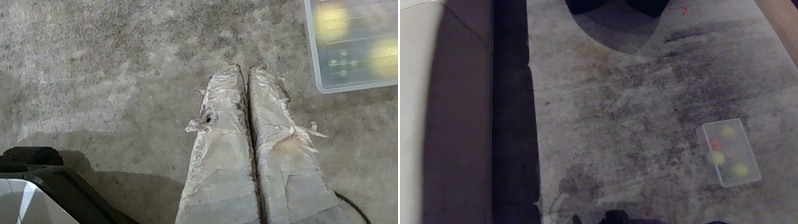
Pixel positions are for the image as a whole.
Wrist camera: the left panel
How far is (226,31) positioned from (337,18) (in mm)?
185

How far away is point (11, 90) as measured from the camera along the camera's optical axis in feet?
2.108

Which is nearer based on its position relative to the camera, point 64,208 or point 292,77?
point 64,208

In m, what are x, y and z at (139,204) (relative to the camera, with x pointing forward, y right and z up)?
(0.623, -0.106, -0.166)

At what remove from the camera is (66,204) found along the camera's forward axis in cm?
38.1

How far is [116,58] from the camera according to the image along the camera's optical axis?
617 mm

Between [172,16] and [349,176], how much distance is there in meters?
0.416

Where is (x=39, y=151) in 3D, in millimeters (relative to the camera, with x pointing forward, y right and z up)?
(557, -253, -62)

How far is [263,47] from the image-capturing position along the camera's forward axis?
58.5 centimetres

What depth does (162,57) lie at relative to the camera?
0.607 m

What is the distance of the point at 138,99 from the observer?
616 millimetres

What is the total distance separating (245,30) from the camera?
0.588 m

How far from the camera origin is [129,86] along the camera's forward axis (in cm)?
61.6

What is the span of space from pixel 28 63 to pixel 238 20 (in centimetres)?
39.4

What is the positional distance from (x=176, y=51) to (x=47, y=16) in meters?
0.249

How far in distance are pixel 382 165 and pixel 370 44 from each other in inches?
8.23

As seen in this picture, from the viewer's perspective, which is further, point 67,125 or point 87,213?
point 67,125

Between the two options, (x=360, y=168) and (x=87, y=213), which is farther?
(x=360, y=168)

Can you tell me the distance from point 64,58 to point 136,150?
212mm

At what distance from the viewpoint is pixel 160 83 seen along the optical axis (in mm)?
610

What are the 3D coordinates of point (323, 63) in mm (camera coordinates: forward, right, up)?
(515, 193, 74)
